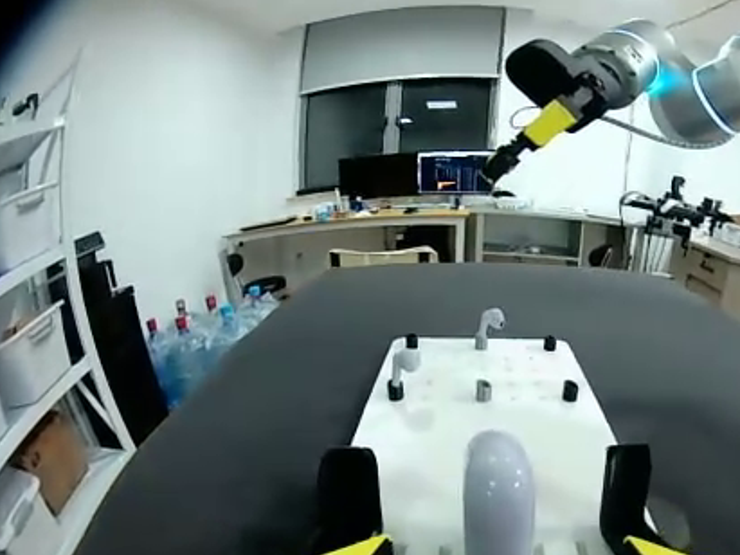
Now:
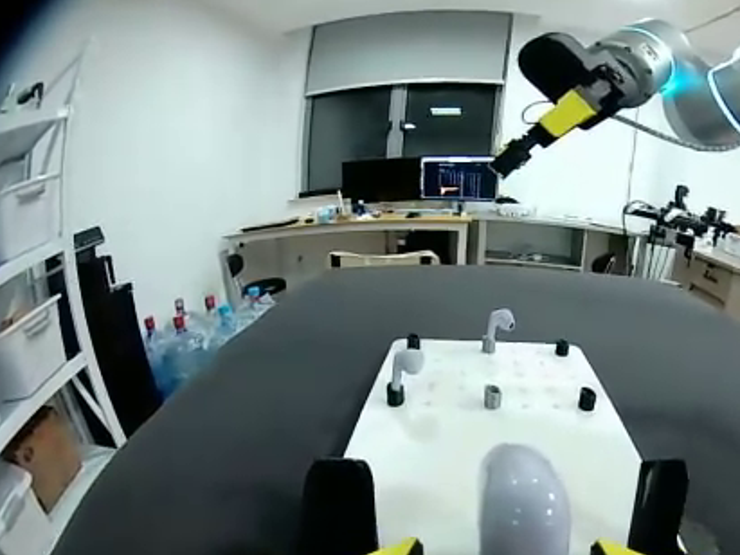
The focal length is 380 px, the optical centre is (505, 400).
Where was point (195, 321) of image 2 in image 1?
[197, 321]
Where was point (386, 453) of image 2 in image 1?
[388, 441]
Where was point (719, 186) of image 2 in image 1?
[715, 176]
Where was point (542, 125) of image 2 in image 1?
[527, 134]
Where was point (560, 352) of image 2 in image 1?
[548, 347]
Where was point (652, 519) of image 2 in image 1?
[619, 497]
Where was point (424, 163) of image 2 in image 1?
[420, 158]
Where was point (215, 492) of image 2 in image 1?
[234, 482]
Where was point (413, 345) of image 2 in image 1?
[411, 344]
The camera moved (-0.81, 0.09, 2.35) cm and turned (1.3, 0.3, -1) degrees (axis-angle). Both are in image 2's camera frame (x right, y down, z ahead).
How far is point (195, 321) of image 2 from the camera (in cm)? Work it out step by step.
Same point in image 1: (197, 321)
Lens distortion: too large to triangulate
Estimated depth ~ 129.8 cm
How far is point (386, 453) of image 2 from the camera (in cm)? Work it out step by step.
Same point in image 1: (388, 441)
Lens distortion: small
Corrected for the turn = (388, 441) rotated by (-1.3, -0.3, 1) degrees = (385, 448)
Parallax in y = 448 - 453 = -5 px, too small to triangulate
Estimated depth ~ 19.0 cm
